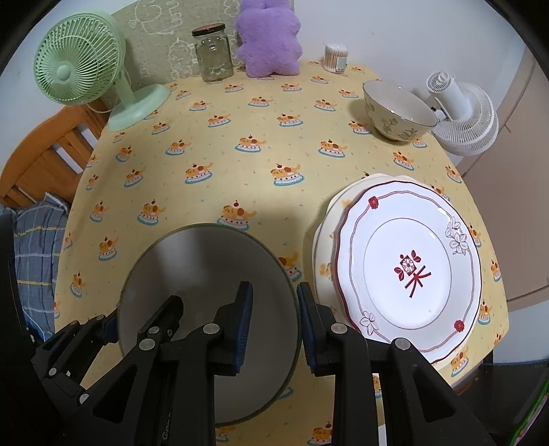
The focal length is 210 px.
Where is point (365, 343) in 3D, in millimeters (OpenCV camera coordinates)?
(35, 41, 67)

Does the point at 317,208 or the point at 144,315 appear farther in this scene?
the point at 317,208

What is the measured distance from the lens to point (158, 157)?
0.918ft

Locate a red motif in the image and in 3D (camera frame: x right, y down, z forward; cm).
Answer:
[405, 261], at (13.1, 2.6, 17.9)

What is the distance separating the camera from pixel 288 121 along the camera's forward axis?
29.8 centimetres

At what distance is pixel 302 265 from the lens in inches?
8.21

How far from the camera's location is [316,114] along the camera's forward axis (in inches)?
12.02

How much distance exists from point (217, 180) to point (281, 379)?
0.228m

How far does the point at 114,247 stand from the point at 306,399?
28.6 cm

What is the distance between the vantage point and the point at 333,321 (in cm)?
8.6

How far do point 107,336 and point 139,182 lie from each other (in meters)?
0.237

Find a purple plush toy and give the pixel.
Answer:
(268, 38)

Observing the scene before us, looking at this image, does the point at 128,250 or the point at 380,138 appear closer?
the point at 128,250

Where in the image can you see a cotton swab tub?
[336, 57]

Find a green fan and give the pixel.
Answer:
(82, 69)

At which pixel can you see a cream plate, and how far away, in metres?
(326,240), 0.173 metres

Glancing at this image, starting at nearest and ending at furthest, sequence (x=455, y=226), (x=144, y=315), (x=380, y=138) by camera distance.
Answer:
(x=144, y=315)
(x=455, y=226)
(x=380, y=138)

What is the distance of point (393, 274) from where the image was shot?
17.5cm

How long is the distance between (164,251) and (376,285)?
179mm

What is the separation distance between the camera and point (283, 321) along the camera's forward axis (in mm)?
114

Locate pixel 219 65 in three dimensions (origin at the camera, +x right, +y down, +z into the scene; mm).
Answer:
(-117, -368, 338)

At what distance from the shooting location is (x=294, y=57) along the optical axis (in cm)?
33.0

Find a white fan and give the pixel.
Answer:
[463,113]
